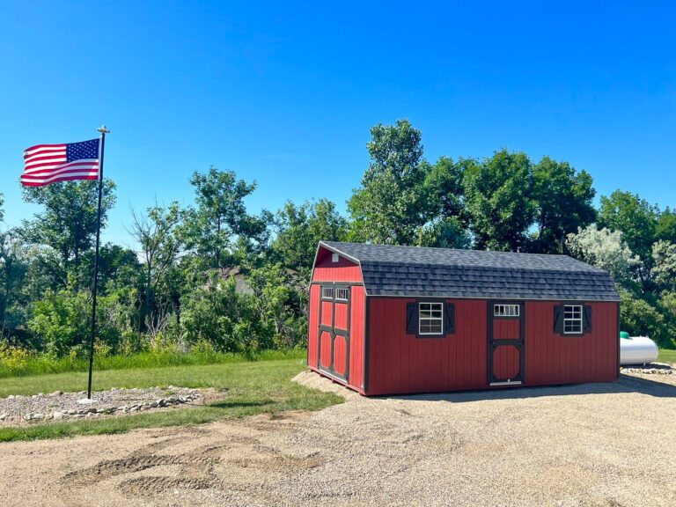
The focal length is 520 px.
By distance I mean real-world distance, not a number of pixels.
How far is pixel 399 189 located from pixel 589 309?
2207 centimetres

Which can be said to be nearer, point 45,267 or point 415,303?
point 415,303

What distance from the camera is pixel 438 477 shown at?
22.4ft

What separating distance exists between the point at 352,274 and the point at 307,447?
568cm

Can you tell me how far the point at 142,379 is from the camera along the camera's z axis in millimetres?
14148

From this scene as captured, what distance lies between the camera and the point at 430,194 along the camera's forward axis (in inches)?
1411

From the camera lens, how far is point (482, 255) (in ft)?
51.0

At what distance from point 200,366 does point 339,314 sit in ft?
20.2

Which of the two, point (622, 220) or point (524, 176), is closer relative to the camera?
point (524, 176)

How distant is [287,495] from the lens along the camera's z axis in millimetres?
6156

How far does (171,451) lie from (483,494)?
445 cm

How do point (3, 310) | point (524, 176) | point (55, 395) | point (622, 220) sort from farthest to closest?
point (622, 220)
point (524, 176)
point (3, 310)
point (55, 395)

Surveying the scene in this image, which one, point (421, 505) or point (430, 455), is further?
point (430, 455)

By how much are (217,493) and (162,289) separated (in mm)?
20627

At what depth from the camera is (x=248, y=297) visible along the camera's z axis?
2089 cm

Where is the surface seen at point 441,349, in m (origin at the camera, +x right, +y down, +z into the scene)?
(2.53, 2.36, 12.61)

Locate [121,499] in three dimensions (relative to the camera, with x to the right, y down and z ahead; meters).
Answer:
(-2.52, 2.86, 5.99)

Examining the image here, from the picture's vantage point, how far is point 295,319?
2164 cm

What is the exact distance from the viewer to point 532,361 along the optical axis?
13469mm

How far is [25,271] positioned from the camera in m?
31.2

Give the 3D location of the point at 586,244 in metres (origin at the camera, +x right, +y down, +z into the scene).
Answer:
(16.52, -0.61, 34.22)

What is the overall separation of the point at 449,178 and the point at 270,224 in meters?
13.2

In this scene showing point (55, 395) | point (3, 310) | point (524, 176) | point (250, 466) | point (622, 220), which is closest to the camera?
point (250, 466)
